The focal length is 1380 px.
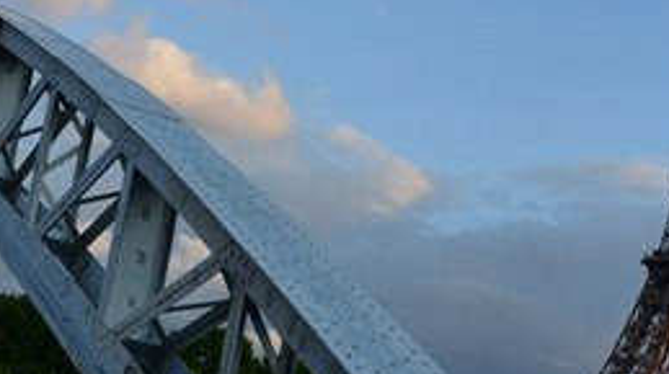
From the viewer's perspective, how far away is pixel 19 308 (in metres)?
54.1

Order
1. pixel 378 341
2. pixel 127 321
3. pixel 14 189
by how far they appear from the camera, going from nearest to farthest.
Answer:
pixel 378 341, pixel 127 321, pixel 14 189

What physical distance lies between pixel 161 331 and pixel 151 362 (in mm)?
212

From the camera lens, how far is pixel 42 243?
10.1m

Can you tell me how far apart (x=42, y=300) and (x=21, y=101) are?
2564 mm

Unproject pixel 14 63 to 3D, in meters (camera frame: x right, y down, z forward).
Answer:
(-2.84, -1.10, 12.09)

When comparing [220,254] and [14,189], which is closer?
[220,254]

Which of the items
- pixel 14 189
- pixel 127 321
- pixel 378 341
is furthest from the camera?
pixel 14 189

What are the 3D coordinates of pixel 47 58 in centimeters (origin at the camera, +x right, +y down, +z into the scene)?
(-228, -103, 1083)

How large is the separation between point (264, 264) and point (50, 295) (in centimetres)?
274

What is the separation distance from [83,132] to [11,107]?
196cm

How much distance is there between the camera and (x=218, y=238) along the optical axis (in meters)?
7.88

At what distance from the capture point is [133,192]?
8.98 m

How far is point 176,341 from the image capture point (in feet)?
28.6

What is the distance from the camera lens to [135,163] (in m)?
8.91

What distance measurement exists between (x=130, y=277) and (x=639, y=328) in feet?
227

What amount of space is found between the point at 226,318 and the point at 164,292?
1.96 feet

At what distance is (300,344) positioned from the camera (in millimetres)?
7098

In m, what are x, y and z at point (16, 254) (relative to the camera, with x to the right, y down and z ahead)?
(-2.41, 0.51, 10.32)

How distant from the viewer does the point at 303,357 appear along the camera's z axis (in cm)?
710

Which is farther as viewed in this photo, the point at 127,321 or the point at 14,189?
the point at 14,189

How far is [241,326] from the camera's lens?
299 inches
